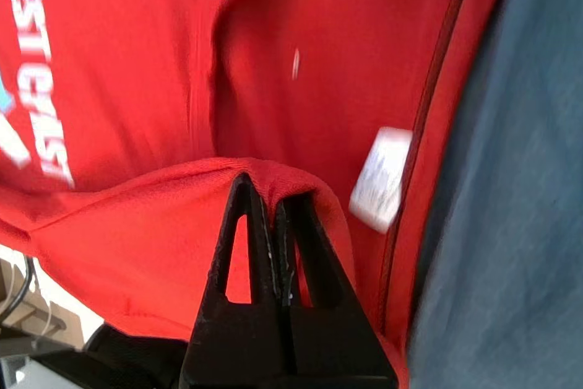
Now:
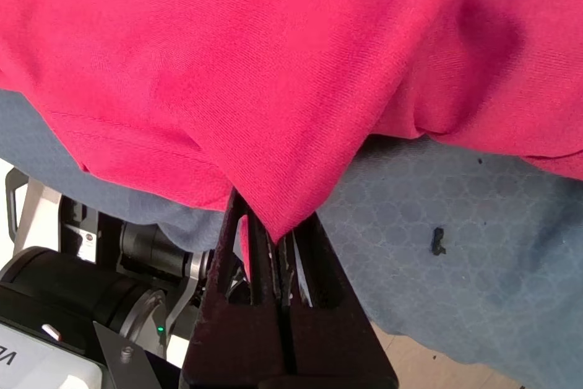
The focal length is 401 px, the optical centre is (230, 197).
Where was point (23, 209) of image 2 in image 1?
hidden
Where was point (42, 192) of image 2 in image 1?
hidden
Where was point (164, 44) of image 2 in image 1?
[127, 245]
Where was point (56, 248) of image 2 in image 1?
hidden
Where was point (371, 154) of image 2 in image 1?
hidden
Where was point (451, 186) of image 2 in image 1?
hidden
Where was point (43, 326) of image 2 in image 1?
out of view
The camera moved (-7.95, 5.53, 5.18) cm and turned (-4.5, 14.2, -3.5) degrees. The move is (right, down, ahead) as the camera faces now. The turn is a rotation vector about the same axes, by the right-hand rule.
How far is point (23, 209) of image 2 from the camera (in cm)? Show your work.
Match in image 1: hidden, so can't triangulate
Estimated depth ≈ 71.1 cm
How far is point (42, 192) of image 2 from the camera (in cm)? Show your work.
Match in image 1: hidden, so can't triangulate
Estimated depth ≈ 64.5 cm
